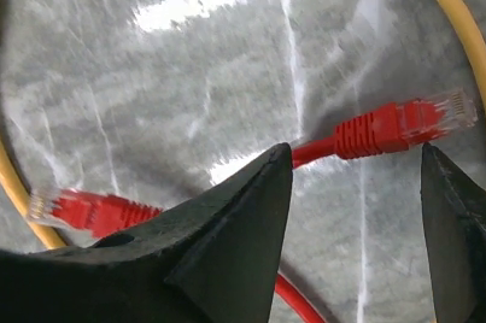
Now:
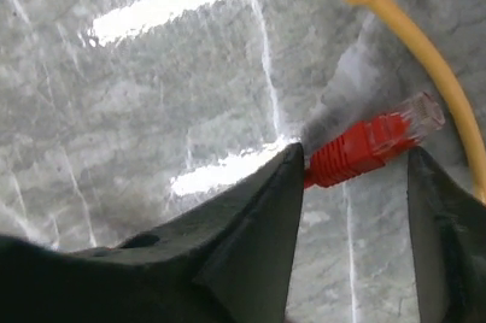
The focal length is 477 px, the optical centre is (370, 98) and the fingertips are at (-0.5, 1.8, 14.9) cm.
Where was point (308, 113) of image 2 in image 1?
[325, 58]
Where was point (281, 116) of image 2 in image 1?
[298, 60]
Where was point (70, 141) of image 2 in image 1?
[96, 79]
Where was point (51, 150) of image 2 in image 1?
[78, 87]
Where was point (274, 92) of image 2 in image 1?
[292, 35]
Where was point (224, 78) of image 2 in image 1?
[245, 20]
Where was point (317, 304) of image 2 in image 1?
[327, 259]
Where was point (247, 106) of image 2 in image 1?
[266, 49]
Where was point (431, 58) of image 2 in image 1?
[451, 2]
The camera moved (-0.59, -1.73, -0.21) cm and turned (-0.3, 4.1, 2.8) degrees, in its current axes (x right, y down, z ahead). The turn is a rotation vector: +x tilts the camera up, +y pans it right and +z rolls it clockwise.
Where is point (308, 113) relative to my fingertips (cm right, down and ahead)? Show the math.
In image 1: (325, 58)
Lens distortion: small
Corrected for the turn = (325, 58) rotated by (0.3, -4.1, -2.8) degrees = (288, 58)
Shift in y = 58 - 113 = -55 px
Pixels from centre = 58 - 98 = -40 px
Depth = (focal length · move down - pixels from centre · move ahead) / shift = (477 · (-1.73) - (-40) · (-0.21)) / (-55) = (-825.21 - 8.4) / (-55) = -833.61 / (-55) = 15.2 cm
Right of the camera = (x - centre x) · depth / focal length = (308 - 370) · 15.2 / 477 = -2.0 cm
Down from the camera = (y - centre y) · depth / focal length = (113 - 98) · 15.2 / 477 = 0.5 cm
Offset = (right, down, depth) - fingertips = (-2.0, 0.5, 15.2) - (-0.5, 1.8, 14.9) = (-1.5, -1.3, 0.3) cm
Would closing now pinch that exact spot? maybe
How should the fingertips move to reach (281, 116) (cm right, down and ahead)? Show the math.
In image 1: (298, 60)
Lens distortion: small
Corrected for the turn = (298, 60) rotated by (0.3, -4.1, -2.8) degrees = (261, 61)
Shift in y = 61 - 116 = -55 px
Pixels from centre = 61 - 98 = -37 px
Depth = (focal length · move down - pixels from centre · move ahead) / shift = (477 · (-1.73) - (-37) · (-0.21)) / (-55) = (-825.21 - 7.77) / (-55) = -832.98 / (-55) = 15.1 cm
Right of the camera = (x - centre x) · depth / focal length = (281 - 370) · 15.1 / 477 = -2.8 cm
Down from the camera = (y - centre y) · depth / focal length = (116 - 98) · 15.1 / 477 = 0.6 cm
Offset = (right, down, depth) - fingertips = (-2.8, 0.6, 15.1) - (-0.5, 1.8, 14.9) = (-2.3, -1.2, 0.2) cm
Would closing now pinch that exact spot? maybe
